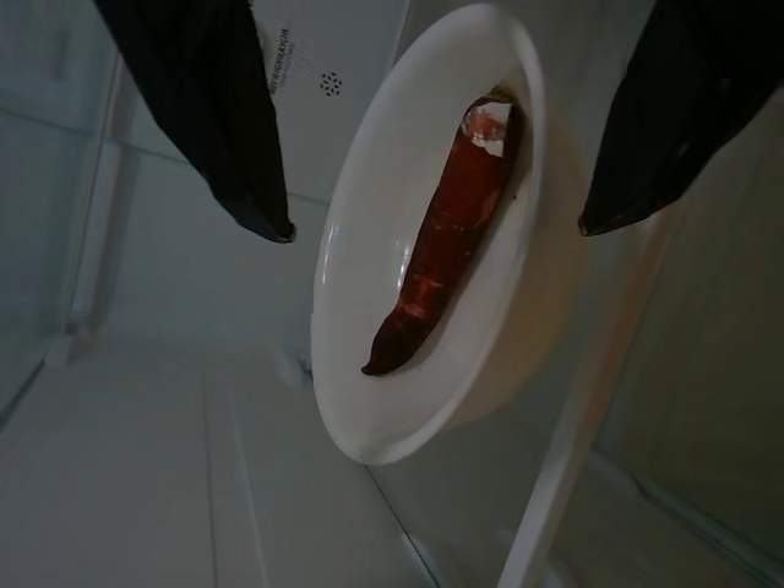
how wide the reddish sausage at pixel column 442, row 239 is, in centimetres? I'd put it at 2.4 centimetres.
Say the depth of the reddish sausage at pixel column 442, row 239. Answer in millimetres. That's 192 millimetres.
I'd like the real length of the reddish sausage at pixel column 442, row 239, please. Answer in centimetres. 11.4 centimetres.
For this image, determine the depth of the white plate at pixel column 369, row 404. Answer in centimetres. 20.7 centimetres or so.
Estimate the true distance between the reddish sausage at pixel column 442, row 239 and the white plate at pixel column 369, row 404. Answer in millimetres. Approximately 75 millimetres.
